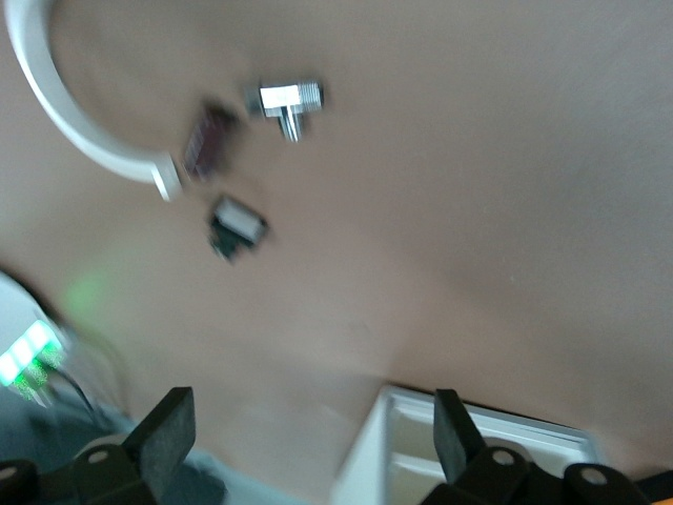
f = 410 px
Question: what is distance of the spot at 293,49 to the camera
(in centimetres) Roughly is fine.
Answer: 29 cm.

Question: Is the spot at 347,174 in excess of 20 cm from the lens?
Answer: Yes.

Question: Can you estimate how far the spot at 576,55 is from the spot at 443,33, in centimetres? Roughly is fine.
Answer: 9 cm.

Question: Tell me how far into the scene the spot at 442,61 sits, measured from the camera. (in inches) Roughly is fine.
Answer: 11 in.

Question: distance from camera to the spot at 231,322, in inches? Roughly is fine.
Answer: 20 in.

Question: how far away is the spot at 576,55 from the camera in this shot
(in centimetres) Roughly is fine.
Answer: 27 cm.

